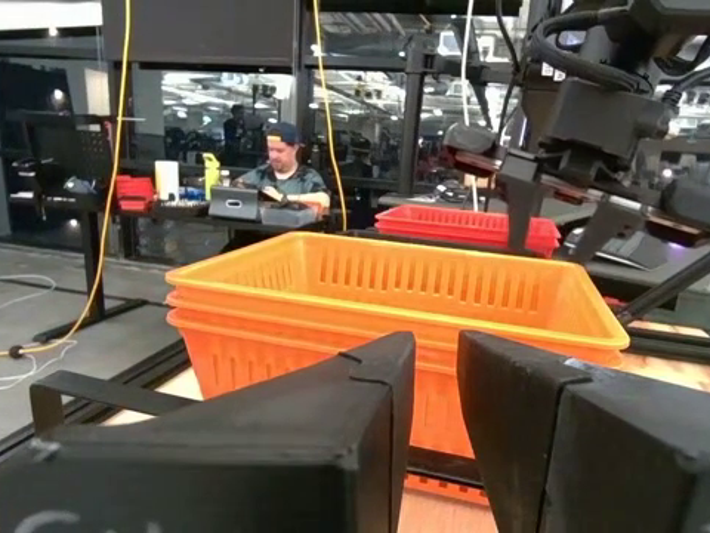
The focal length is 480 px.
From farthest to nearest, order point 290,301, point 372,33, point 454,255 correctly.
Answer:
point 372,33 > point 454,255 > point 290,301

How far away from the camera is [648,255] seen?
48.43 inches

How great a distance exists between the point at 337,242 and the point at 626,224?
0.187 m

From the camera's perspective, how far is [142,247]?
3.222m

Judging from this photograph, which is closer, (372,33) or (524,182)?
(524,182)

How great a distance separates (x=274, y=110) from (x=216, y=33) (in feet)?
1.678

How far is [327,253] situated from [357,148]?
2726 mm

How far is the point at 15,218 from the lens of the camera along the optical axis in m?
3.614

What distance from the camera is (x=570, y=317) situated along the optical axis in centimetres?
19.7

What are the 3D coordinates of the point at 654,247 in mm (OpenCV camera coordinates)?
(806, -50, 1224)

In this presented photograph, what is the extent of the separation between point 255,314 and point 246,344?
0.044 feet

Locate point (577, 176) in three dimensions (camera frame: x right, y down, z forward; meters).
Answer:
(0.148, -0.060, 0.307)

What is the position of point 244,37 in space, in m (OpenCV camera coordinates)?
(-0.617, -1.291, 2.758)

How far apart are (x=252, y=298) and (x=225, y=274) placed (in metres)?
0.049

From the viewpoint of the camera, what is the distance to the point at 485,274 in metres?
0.246

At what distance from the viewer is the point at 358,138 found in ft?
9.502

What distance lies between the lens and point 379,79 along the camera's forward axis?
2.818 m

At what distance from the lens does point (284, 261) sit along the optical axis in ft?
0.854

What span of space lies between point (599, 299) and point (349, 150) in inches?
111.69

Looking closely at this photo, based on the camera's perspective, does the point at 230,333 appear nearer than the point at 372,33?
Yes

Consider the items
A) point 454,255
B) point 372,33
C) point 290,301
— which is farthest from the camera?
point 372,33

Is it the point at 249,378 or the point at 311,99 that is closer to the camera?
the point at 249,378

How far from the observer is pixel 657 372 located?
2.335 feet
